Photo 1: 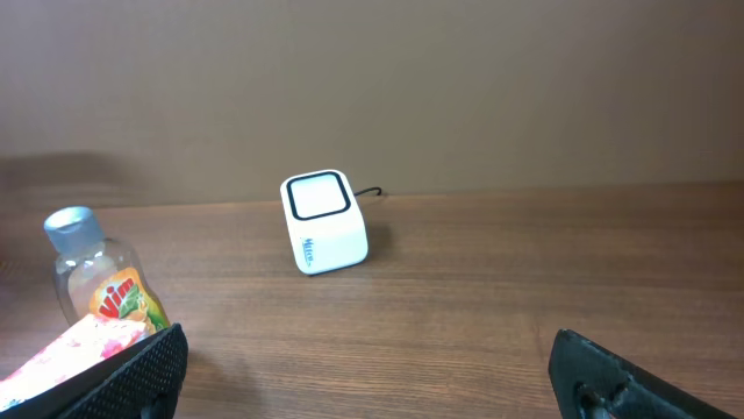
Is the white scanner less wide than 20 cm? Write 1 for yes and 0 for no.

1

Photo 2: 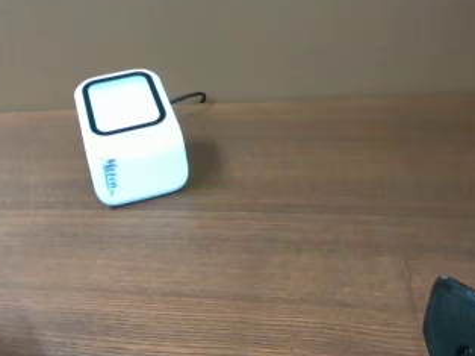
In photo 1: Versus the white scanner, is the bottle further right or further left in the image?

Left

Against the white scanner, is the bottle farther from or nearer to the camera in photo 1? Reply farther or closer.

Closer

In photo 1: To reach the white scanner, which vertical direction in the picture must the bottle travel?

Up

